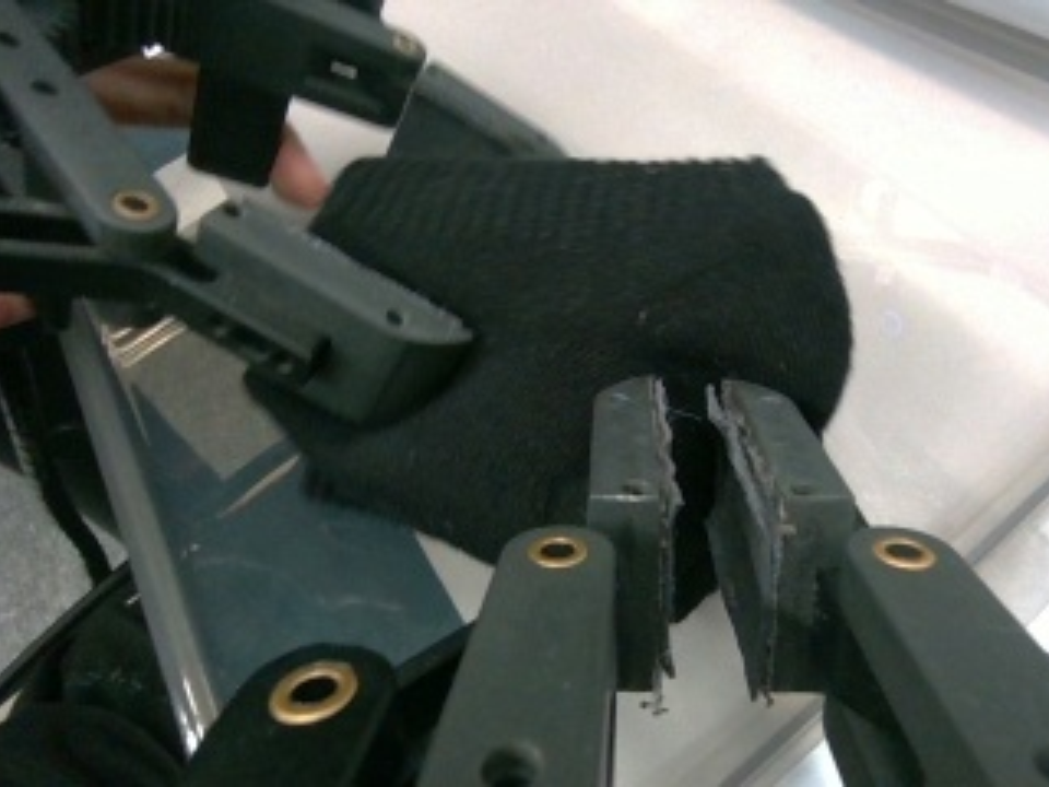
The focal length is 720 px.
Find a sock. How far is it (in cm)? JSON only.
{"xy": [588, 296], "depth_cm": 11.2}
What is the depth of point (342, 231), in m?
0.122
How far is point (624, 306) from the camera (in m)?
0.100
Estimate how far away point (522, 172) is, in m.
0.126
